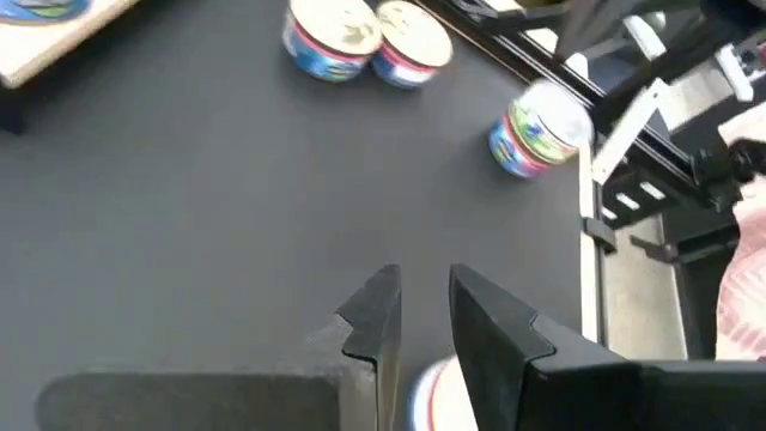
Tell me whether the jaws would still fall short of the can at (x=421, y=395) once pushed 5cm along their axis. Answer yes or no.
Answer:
Yes
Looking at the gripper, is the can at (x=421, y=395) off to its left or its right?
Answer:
Hmm, right.
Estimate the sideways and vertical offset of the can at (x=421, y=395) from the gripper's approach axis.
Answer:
You'd move 1.4cm right and 14.7cm down.
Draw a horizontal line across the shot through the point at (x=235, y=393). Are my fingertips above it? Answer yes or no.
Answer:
Yes.
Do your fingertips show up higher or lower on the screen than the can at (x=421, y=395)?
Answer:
The fingertips are higher in the photo.
